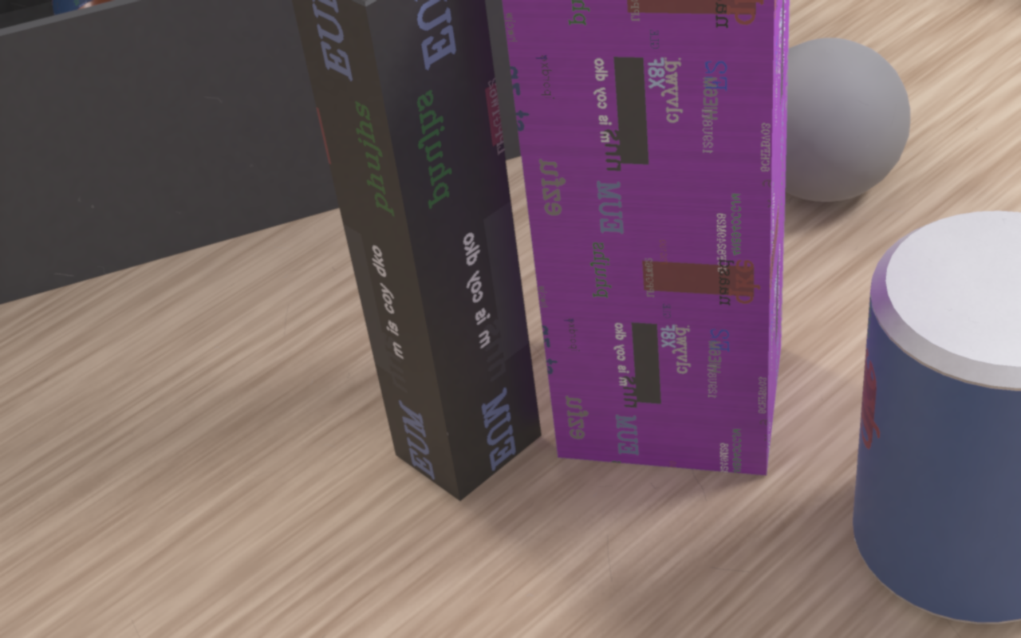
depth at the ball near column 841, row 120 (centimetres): 57.5
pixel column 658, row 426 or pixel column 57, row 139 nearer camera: pixel column 658, row 426
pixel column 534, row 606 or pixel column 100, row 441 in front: pixel column 534, row 606
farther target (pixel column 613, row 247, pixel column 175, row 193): pixel column 175, row 193
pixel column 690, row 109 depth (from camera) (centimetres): 41.7
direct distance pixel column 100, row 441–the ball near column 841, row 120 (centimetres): 31.1
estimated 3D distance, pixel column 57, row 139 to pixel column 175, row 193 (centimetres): 5.5
